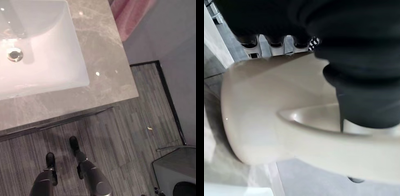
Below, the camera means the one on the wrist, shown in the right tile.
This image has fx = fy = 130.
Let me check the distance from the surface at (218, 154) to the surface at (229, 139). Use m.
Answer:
0.012 m
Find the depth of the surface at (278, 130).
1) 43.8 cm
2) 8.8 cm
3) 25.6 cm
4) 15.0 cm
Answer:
2
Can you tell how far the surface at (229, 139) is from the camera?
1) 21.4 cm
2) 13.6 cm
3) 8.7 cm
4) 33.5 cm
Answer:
3
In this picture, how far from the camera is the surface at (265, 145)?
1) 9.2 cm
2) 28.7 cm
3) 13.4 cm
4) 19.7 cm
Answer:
1
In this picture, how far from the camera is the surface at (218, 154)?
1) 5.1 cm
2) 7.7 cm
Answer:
2
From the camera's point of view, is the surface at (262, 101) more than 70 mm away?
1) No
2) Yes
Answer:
2
